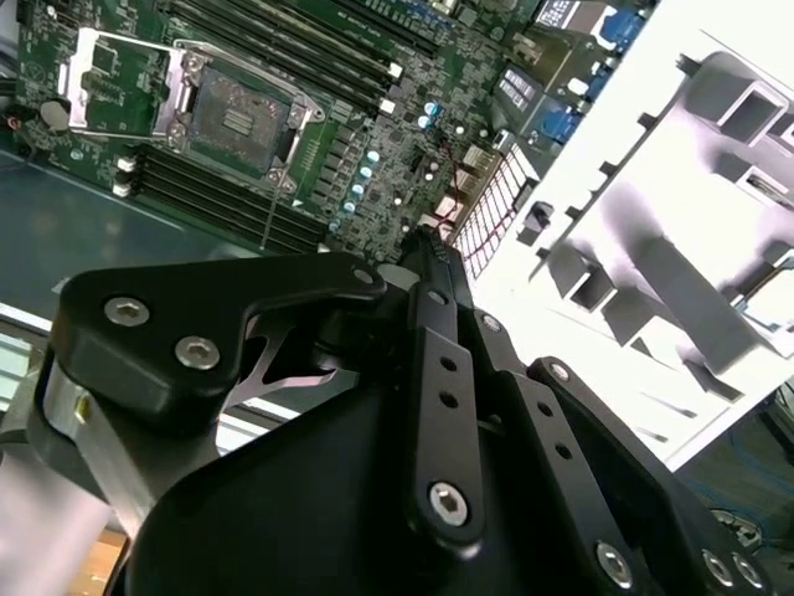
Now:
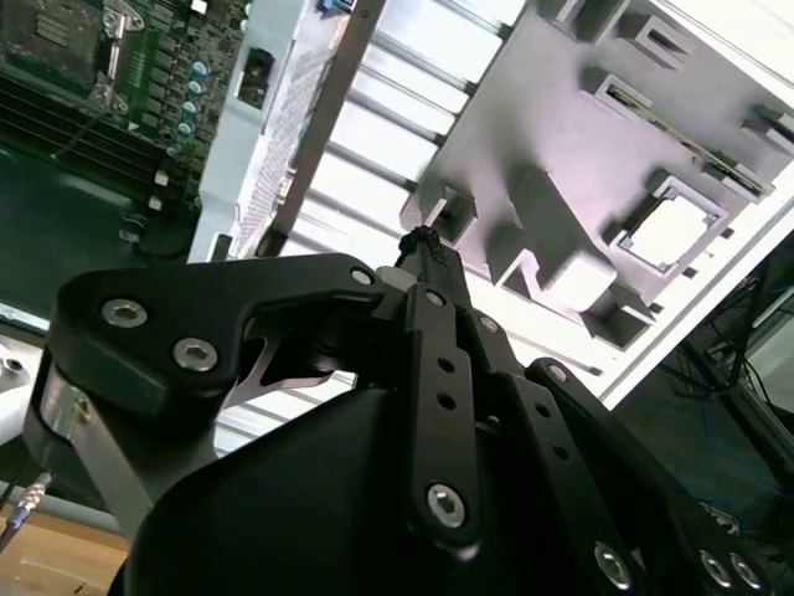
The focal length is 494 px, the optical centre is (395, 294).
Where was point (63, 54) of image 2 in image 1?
[245, 142]
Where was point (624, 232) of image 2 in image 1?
[741, 297]
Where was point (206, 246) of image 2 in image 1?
hidden
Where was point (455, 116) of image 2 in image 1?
[593, 193]
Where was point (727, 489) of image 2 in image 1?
[751, 499]
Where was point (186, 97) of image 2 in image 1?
[353, 179]
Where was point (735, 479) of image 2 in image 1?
[759, 489]
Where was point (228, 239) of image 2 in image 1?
hidden
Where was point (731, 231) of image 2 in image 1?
out of view
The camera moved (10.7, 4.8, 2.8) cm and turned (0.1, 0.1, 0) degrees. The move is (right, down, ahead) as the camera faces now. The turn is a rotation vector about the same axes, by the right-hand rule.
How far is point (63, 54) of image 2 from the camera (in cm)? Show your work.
Match in image 1: (245, 142)
Lens distortion: small
Corrected for the turn = (245, 142) rotated by (-0.1, -0.1, 0) degrees = (244, 143)
Disparity in x = 244 - 63 = 181 px
Pixels from centre = 244 - 395 = -151 px
Depth = (focal length × move right - pixels from centre × move ahead) / disparity = (494 × 10.7 - (-151) × 2.8) / 181 = (5285.8 - (-422.8)) / 181 = 5708.6 / 181 = 31.5 cm
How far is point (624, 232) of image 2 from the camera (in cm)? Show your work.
Match in image 1: (741, 297)
Lens distortion: small
Corrected for the turn = (741, 297) rotated by (-0.1, -0.1, 0) degrees = (740, 298)
Disparity in x = 740 - 624 = 116 px
Pixels from centre = 740 - 395 = 345 px
Depth = (focal length × move right - pixels from centre × move ahead) / disparity = (494 × 10.7 - 345 × 2.8) / 116 = (5285.8 - 966) / 116 = 4319.8 / 116 = 37.2 cm
